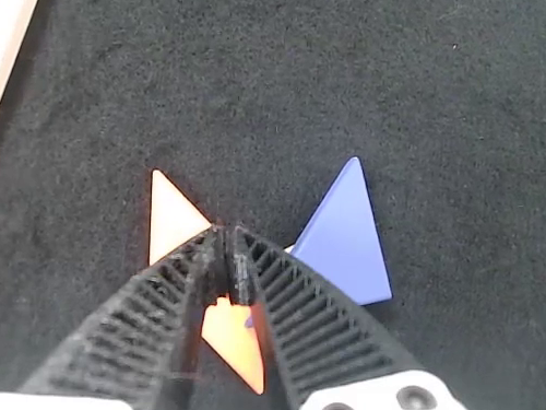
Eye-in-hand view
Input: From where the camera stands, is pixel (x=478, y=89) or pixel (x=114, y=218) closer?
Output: pixel (x=114, y=218)
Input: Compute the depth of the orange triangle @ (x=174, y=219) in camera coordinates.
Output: 6.3 inches
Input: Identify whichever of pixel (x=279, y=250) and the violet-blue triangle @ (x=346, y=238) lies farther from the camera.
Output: the violet-blue triangle @ (x=346, y=238)
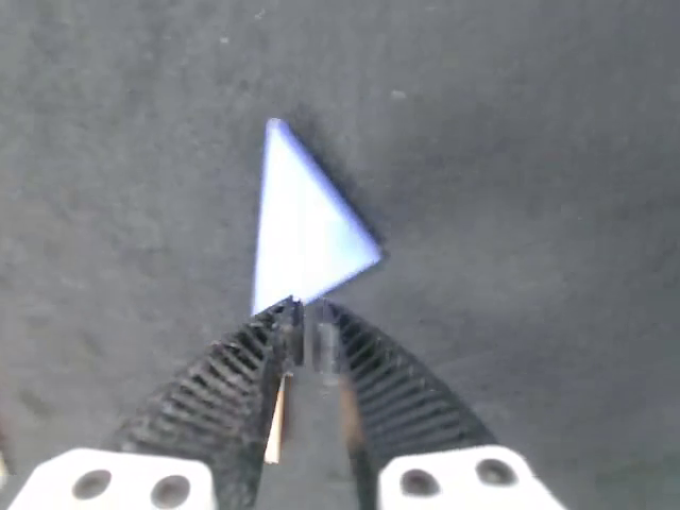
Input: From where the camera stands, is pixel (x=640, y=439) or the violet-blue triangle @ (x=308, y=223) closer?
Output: the violet-blue triangle @ (x=308, y=223)
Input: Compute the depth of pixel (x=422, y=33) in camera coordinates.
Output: 5.0 inches
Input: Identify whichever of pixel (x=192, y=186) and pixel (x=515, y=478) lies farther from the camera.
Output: pixel (x=192, y=186)
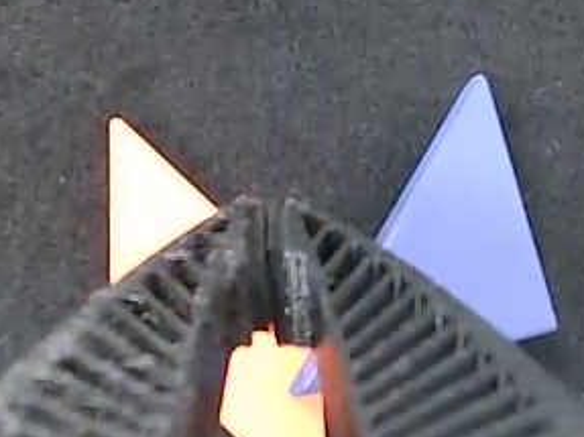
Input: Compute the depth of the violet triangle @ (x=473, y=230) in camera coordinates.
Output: 6.4 inches
